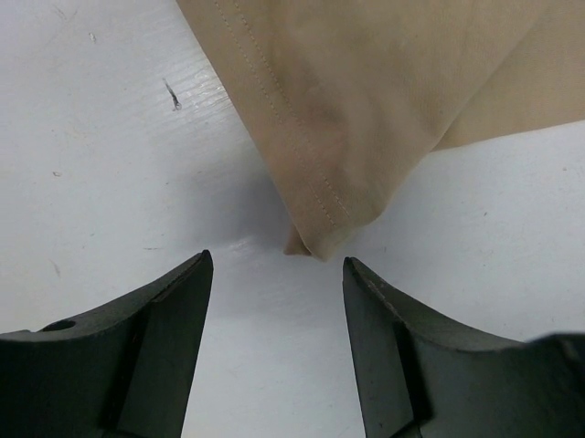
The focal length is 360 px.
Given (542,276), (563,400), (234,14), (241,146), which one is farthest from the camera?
(542,276)

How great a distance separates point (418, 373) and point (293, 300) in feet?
0.455

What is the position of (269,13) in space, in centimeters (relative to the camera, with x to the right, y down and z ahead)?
(-0.9, -8.7, 14.9)

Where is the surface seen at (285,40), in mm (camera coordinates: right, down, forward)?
(-2, -78, 152)

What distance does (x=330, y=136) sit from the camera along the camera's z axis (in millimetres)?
163

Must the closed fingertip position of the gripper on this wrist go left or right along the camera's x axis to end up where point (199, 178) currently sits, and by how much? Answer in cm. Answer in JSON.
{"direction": "left", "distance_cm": 3.9}

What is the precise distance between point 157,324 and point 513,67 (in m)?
0.179

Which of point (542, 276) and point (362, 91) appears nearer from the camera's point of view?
point (362, 91)

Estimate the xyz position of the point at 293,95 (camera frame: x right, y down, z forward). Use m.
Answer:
(0.001, -0.056, 0.159)

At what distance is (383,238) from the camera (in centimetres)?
18.8

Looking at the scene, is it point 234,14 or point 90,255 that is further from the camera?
point 90,255

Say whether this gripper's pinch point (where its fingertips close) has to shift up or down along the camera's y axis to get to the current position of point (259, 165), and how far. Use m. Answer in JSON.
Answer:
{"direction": "up", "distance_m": 0.045}

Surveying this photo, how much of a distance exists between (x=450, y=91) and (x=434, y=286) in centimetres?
10.2

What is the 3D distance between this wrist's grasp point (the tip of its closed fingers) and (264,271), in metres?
0.045

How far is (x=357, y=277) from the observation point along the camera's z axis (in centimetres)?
12.1

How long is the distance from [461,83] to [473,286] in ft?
0.357

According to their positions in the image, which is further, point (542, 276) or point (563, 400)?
point (542, 276)

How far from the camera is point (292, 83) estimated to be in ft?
0.518

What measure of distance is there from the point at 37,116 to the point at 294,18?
12.6 cm

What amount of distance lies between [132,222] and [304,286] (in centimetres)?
9.6

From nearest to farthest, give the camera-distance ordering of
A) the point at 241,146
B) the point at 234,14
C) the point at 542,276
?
the point at 234,14
the point at 241,146
the point at 542,276

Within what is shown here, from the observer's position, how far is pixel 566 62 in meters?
0.160

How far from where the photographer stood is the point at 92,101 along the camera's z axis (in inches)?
6.38

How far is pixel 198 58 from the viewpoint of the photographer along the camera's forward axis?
0.157 metres

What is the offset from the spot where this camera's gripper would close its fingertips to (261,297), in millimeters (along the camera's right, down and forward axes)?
(-10, 25, 49)

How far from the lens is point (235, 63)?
155 mm

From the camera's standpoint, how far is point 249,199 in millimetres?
179
